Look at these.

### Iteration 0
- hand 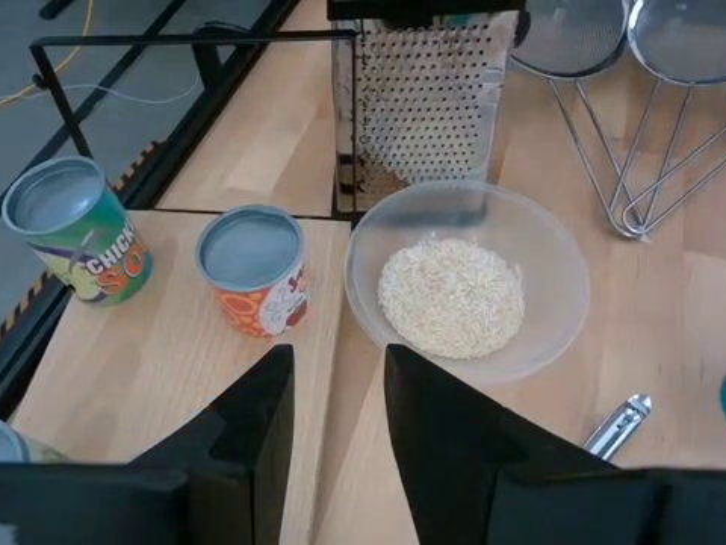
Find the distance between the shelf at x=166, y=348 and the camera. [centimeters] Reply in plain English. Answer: 32.5 cm.

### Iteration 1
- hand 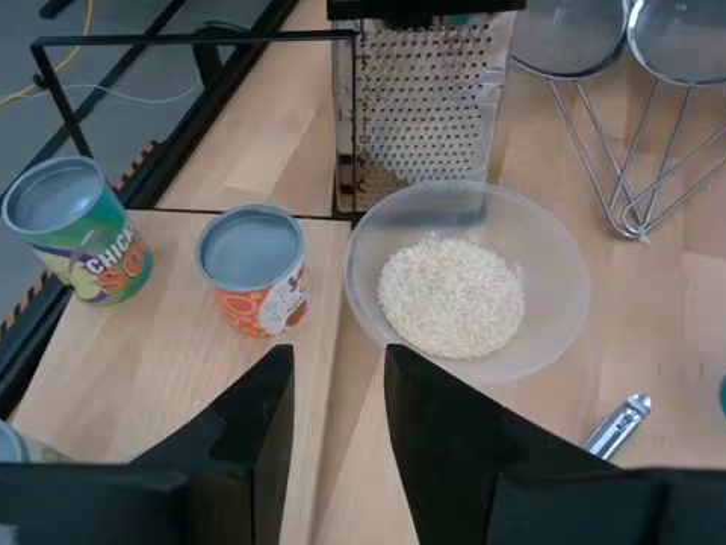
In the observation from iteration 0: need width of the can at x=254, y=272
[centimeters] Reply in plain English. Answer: Around 5.9 cm across.
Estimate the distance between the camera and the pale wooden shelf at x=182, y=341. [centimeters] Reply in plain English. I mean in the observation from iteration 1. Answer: It's 32.7 cm away.
